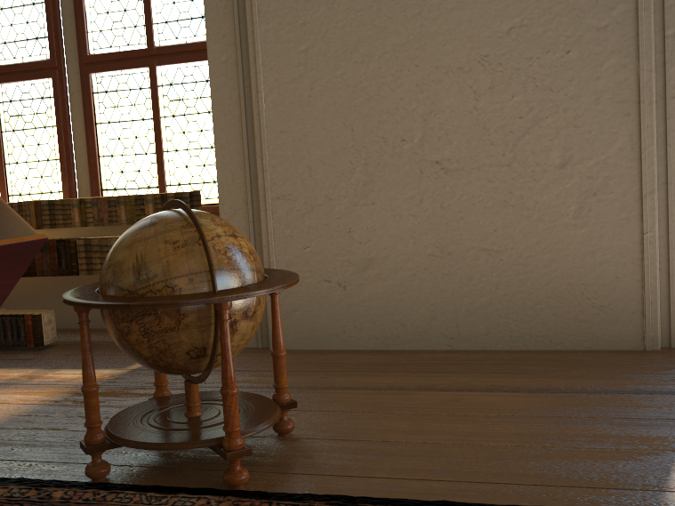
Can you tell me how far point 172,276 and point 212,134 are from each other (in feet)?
14.1

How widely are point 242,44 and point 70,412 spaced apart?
3407 mm

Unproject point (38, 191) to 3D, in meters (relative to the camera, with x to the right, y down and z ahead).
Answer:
(-3.27, -0.67, 8.51)

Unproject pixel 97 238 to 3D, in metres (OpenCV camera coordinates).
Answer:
(-2.38, -0.14, 7.74)

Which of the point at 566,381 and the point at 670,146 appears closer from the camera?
the point at 566,381

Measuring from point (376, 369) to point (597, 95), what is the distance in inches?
106

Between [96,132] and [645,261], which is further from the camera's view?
[96,132]

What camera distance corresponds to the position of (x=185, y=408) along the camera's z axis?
4498mm

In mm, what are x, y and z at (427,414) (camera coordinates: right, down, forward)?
(556, 1004, 4919)

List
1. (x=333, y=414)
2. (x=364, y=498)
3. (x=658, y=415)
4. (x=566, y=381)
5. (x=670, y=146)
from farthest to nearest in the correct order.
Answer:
(x=670, y=146) > (x=566, y=381) > (x=333, y=414) > (x=658, y=415) > (x=364, y=498)

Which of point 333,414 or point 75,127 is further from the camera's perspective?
point 75,127

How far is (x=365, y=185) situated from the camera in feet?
21.8

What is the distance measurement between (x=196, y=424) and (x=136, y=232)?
1.08 meters

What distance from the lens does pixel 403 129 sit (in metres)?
6.50

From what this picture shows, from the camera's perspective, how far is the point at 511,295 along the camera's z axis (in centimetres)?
644

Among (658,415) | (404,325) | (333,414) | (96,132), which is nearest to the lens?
(658,415)

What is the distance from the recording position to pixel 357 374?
5.97 meters

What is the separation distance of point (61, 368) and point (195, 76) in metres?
3.18

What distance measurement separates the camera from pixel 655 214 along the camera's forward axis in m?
6.12

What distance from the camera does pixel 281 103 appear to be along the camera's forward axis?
673cm

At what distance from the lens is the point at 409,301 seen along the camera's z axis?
6655mm

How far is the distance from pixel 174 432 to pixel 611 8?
4.47m

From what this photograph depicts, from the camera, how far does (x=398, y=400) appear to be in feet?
17.2
